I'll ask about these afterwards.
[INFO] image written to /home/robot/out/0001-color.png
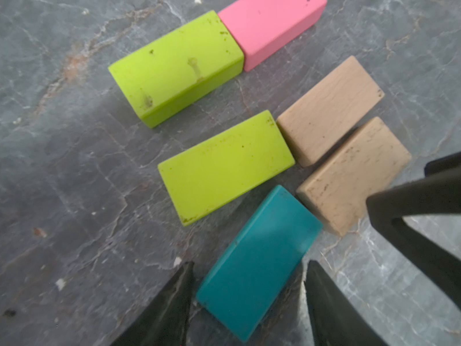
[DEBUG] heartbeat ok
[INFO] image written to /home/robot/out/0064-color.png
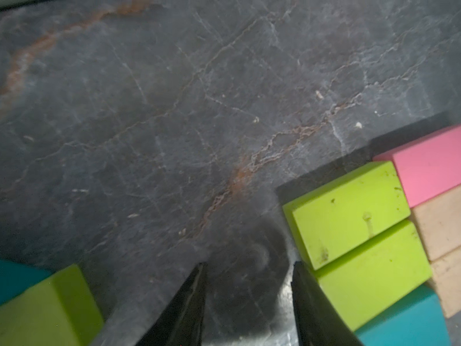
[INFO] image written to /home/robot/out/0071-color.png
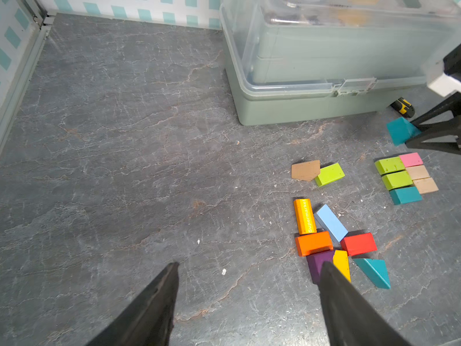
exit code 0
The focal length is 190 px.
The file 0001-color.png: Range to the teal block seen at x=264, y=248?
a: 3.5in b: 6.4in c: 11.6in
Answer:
a
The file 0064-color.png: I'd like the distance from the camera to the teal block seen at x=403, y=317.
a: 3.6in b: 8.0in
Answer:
a
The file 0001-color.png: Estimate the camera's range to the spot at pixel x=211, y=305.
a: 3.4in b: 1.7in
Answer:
a
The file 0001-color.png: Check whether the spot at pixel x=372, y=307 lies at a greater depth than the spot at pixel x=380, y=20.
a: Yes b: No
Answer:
b
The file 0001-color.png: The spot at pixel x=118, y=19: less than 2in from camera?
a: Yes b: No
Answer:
b
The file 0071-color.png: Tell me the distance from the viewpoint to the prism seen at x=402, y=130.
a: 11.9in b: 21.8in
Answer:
a
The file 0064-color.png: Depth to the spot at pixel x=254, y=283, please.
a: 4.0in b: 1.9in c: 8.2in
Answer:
a
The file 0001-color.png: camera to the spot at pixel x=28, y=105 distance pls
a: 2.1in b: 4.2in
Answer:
b
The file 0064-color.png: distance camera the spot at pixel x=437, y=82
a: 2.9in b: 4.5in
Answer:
b
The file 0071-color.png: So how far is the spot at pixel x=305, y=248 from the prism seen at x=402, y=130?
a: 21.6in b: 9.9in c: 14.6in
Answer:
b
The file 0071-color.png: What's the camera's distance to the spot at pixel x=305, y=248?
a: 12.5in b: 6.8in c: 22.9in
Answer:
a
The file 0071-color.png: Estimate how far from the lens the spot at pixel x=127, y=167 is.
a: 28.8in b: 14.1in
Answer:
b
